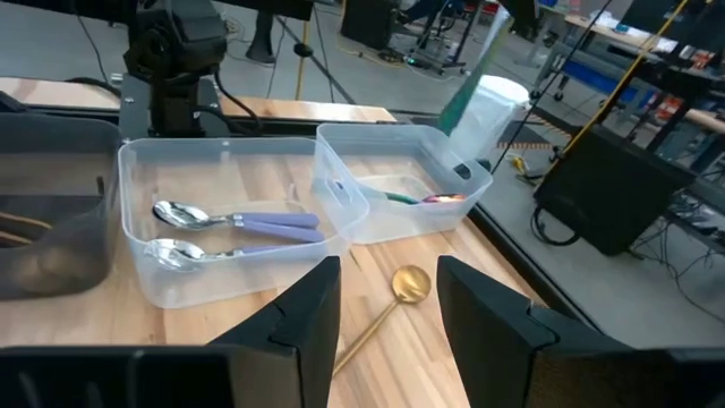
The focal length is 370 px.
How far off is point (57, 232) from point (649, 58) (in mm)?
3061

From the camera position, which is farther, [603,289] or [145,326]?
[603,289]

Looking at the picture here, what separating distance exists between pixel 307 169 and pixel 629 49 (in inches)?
120.05

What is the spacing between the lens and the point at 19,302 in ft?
0.87

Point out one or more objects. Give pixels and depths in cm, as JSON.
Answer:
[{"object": "gold spoon", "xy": [409, 282], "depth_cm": 37.1}]

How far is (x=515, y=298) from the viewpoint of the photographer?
0.251 ft

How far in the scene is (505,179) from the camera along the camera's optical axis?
2579 millimetres

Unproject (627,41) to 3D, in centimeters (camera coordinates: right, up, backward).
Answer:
(185.6, 114.4, -251.7)

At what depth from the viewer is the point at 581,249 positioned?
2.09 m

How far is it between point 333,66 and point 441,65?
1.41m

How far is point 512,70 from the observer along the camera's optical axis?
14.805ft

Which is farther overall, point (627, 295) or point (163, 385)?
point (627, 295)

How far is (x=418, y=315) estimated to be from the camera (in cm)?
35.8

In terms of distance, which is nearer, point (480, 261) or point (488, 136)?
point (480, 261)

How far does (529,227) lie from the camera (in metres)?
2.14

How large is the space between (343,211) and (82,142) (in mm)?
284

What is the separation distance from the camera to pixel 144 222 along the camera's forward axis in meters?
0.35

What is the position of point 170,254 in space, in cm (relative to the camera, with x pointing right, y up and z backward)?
(-13.7, -3.5, -26.2)
